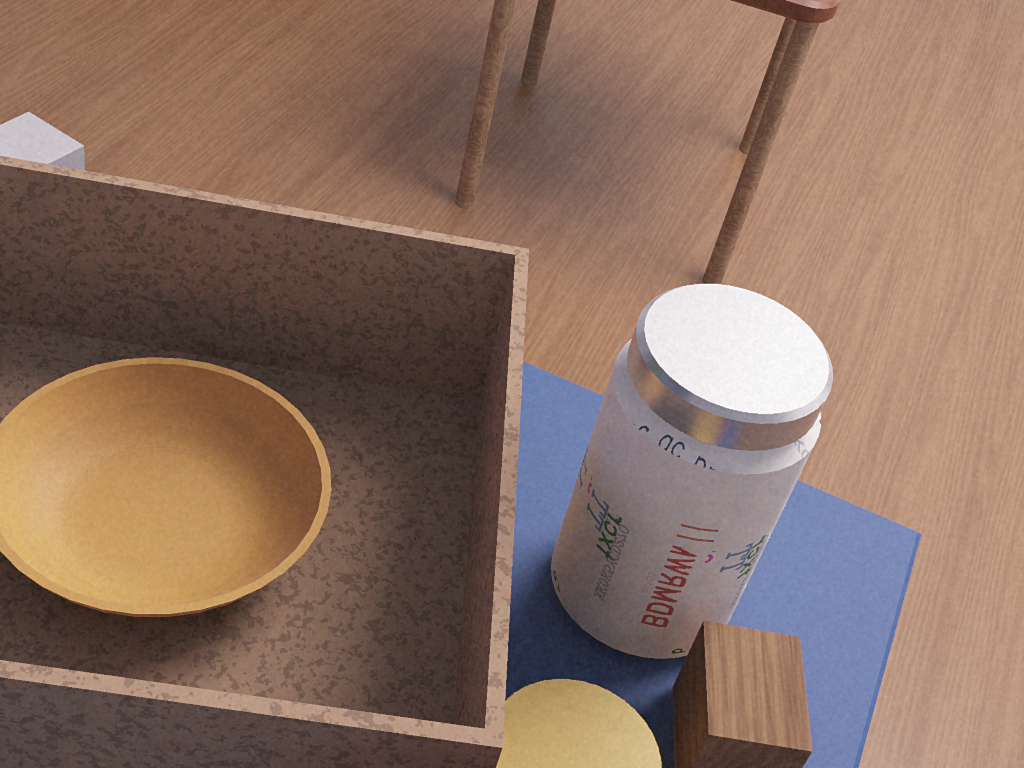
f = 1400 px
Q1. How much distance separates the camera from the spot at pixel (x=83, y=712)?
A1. 34.0 centimetres

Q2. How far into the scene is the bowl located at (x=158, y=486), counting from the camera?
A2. 47.0 centimetres

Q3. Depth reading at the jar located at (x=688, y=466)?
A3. 39.8 centimetres

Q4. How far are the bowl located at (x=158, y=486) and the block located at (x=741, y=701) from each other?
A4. 20.3 centimetres

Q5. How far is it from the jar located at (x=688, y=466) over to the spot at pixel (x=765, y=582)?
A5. 11.8 centimetres

